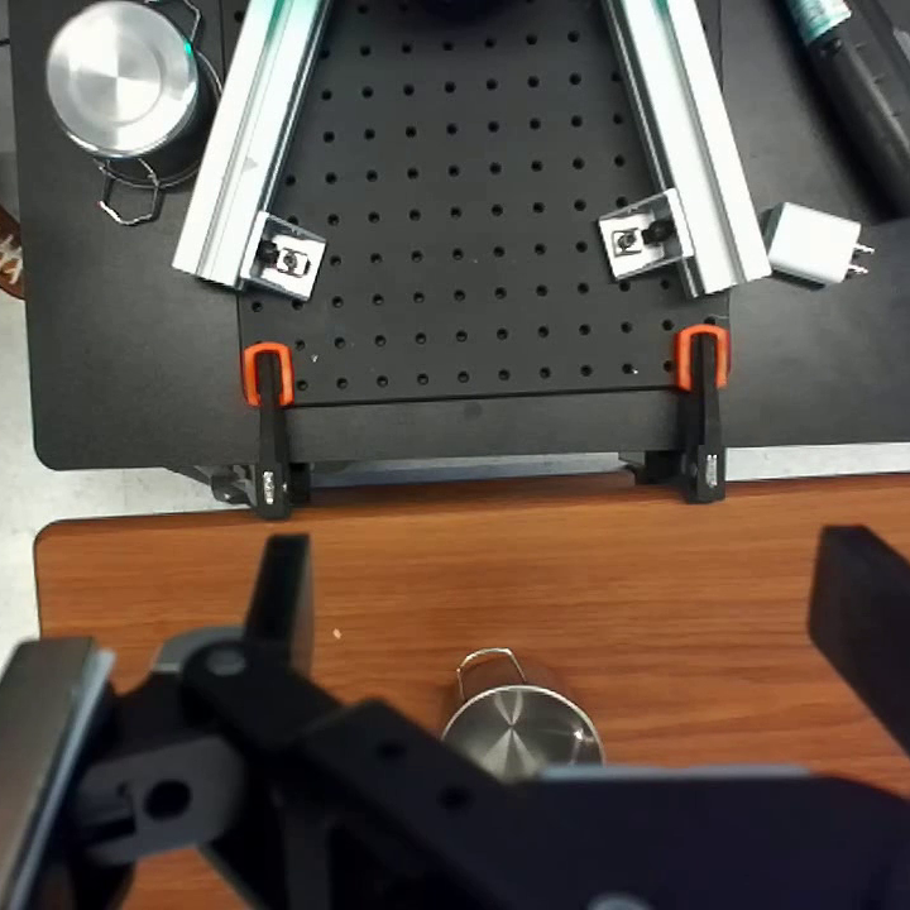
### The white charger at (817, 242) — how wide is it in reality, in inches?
Looks like 2.2 in.

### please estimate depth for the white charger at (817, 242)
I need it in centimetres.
56.3 cm or so.

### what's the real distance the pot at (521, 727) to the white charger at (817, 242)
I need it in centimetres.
I get 34.7 cm.

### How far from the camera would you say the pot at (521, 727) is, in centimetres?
Estimated at 57.0 cm.

